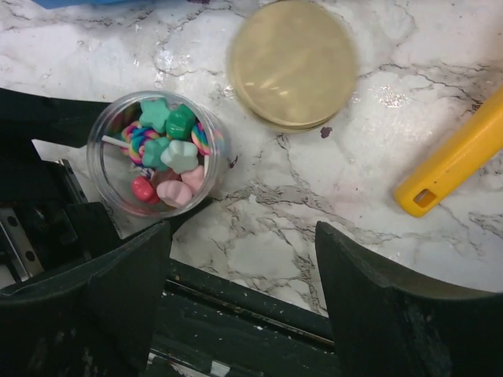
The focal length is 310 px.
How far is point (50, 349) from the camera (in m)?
0.063
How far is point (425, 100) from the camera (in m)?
0.219
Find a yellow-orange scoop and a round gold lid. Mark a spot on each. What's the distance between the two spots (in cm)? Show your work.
Yellow-orange scoop: pixel (477, 140), depth ≈ 18.6 cm
Round gold lid: pixel (292, 63), depth ≈ 19.4 cm
Difference in the image plane ≈ 12.3 cm
Depth difference = 19.4 − 18.6 = 0.8 cm
Straight-line distance = √(difference in the image plane² + depth difference²) = √(12.3² + 0.8²) = 12.3 cm
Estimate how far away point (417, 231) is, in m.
0.230
